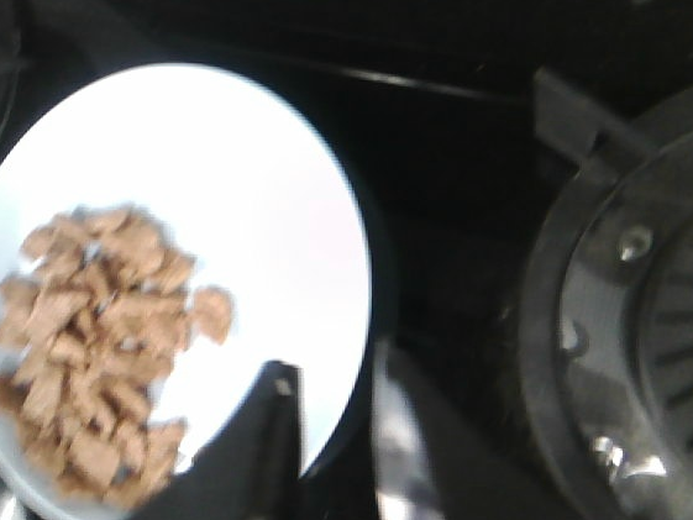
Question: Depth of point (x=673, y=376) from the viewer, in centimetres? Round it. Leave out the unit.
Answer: 17

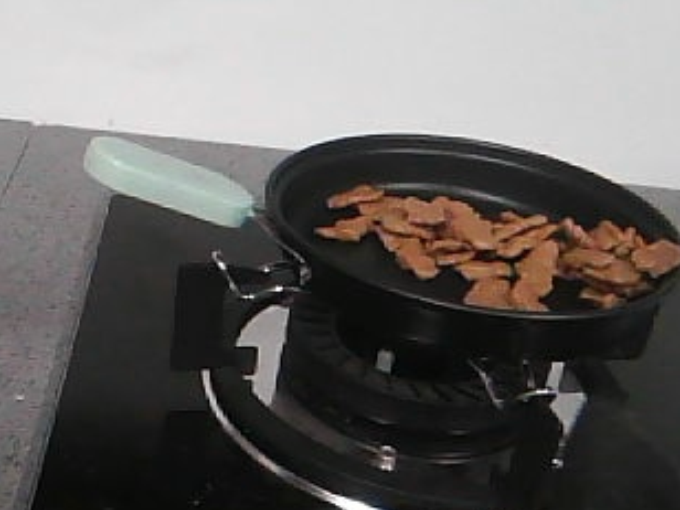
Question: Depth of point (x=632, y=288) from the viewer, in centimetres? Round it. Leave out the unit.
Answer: 43

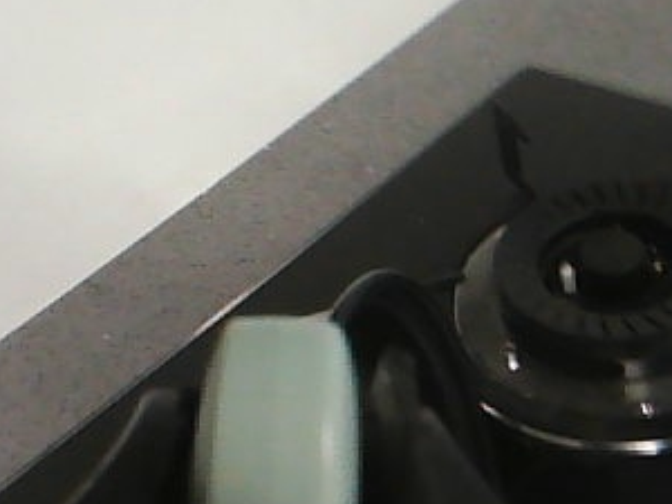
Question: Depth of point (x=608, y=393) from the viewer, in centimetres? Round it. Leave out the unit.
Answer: 49

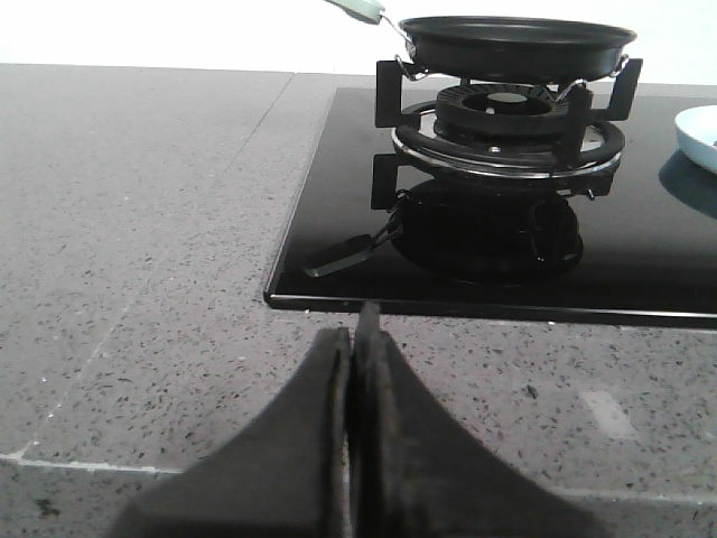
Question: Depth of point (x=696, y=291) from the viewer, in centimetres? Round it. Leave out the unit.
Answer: 26

